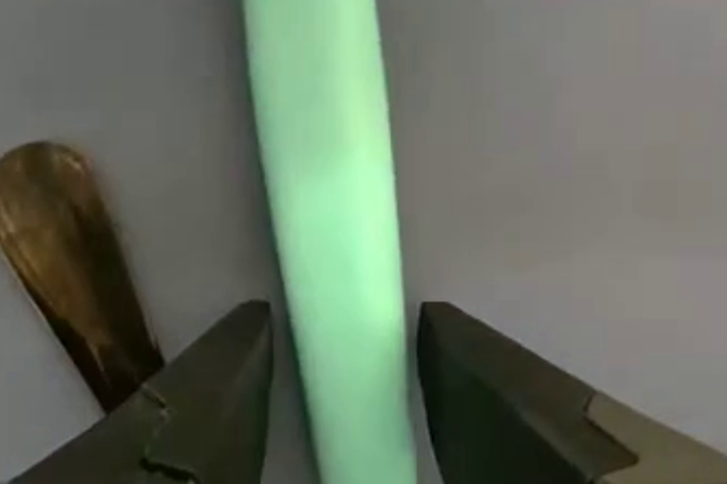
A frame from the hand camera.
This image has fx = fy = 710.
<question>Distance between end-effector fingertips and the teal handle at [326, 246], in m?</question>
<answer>I'd put it at 0.027 metres.</answer>
